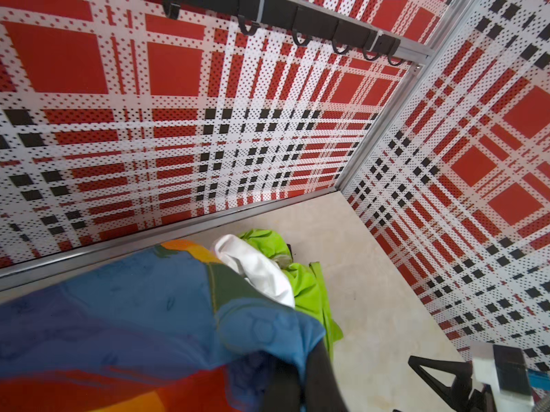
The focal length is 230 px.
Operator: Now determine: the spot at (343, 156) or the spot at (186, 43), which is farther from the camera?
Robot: The spot at (343, 156).
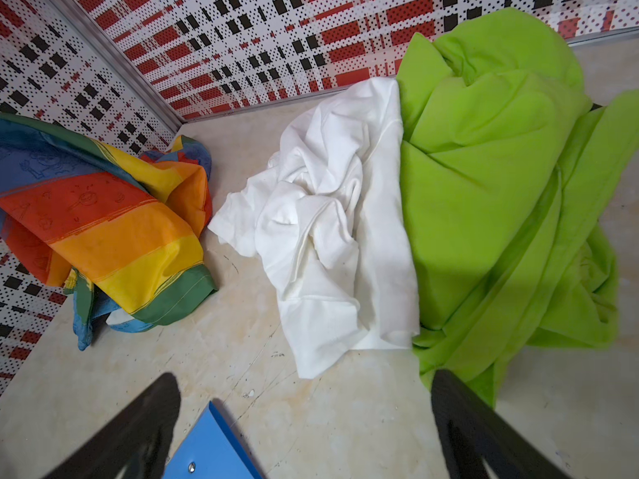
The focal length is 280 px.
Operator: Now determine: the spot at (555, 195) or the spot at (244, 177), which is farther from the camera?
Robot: The spot at (244, 177).
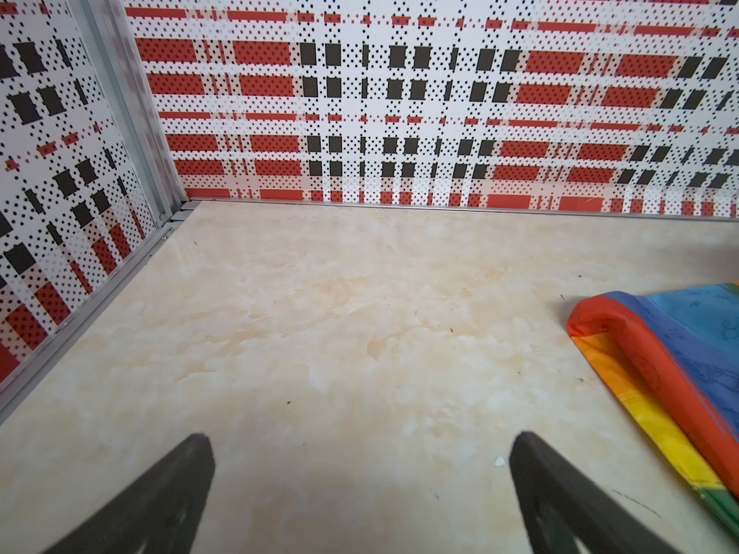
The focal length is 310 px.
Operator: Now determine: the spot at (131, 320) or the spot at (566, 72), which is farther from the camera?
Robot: The spot at (566, 72).
